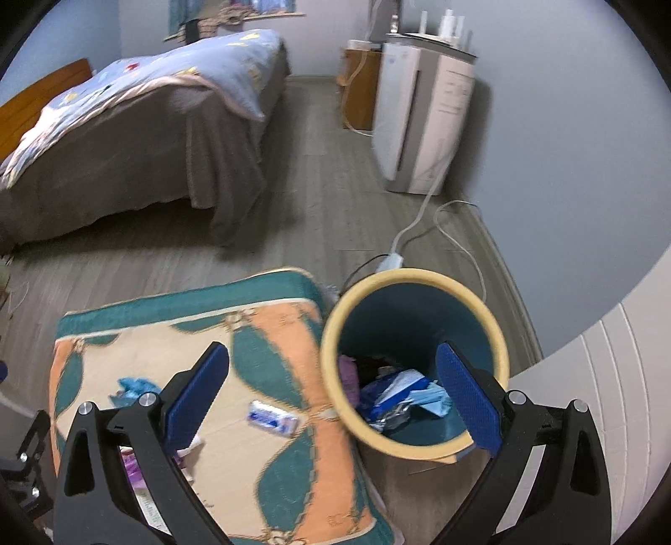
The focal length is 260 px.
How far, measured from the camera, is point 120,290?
608 millimetres

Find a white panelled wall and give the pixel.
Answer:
[607, 398]

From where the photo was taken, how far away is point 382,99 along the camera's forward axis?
87.0cm

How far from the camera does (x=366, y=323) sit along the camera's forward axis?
1.343ft

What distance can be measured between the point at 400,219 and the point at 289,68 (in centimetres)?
183.9

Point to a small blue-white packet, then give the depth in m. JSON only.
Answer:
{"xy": [273, 417], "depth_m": 0.252}

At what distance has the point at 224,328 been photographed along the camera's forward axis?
32.5 centimetres

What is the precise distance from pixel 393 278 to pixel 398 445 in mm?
221

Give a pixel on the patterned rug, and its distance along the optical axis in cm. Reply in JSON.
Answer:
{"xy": [273, 461], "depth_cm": 22.9}

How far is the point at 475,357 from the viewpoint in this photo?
34.1 cm

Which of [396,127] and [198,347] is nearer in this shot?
[198,347]

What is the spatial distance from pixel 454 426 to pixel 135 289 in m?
0.856

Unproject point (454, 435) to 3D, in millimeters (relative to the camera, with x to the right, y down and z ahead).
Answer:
(166, 220, 273)

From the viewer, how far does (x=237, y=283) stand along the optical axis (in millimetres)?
365

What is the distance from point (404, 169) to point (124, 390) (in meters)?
0.993

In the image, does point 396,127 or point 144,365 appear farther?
point 396,127

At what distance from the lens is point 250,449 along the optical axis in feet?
0.776

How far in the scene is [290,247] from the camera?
744 mm

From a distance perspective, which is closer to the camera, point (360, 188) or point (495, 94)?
point (495, 94)

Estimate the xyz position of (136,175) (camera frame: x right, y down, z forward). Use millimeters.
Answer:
(-571, -287, 553)
